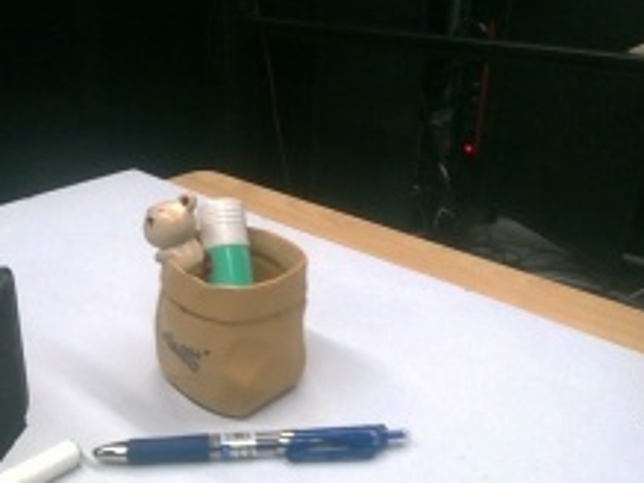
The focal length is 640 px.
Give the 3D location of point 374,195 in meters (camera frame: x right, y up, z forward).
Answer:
(0.134, 0.119, 1.695)

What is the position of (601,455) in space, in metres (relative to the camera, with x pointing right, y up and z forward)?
(0.134, -0.103, 0.320)

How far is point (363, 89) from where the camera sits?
5.234 feet

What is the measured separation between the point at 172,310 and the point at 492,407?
17.8cm

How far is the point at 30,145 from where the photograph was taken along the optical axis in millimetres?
1207

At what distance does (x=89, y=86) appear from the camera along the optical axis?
1284 millimetres

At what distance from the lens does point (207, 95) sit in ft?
5.005

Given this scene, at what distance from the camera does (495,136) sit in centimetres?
214.2

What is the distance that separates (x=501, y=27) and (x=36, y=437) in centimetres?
205.1

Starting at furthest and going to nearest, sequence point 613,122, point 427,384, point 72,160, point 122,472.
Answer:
point 613,122
point 72,160
point 427,384
point 122,472

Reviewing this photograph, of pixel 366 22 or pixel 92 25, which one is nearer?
pixel 92 25

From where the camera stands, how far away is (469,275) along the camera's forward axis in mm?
531

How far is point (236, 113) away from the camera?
60.43 inches

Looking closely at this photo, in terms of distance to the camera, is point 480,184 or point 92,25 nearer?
point 92,25

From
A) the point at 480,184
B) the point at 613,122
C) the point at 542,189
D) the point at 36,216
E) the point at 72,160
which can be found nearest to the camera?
the point at 36,216

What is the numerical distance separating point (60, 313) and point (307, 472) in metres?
0.211

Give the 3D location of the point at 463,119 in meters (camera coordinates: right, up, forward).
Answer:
(0.461, 0.404, 2.173)

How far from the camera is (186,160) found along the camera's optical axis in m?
1.539

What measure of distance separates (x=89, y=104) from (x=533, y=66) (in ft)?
2.817

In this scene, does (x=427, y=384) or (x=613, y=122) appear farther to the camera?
(x=613, y=122)

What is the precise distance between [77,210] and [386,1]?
45.45 inches

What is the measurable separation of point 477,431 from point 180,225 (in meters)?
0.182

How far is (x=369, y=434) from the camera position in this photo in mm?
308
